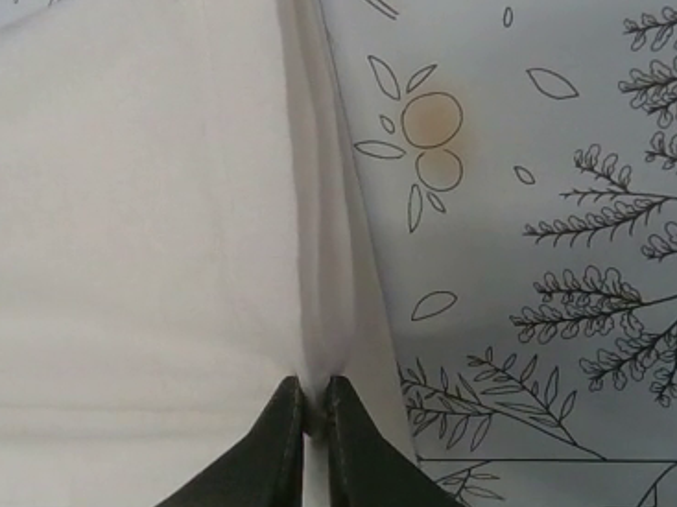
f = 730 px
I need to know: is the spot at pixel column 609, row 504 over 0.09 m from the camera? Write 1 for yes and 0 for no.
1
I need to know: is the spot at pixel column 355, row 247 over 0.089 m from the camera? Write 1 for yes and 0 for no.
1
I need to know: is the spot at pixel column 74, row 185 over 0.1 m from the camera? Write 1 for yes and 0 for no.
1
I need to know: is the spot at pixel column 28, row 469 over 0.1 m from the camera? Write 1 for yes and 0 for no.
1
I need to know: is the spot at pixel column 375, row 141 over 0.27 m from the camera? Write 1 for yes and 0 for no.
0
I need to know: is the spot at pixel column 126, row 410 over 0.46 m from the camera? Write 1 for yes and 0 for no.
0
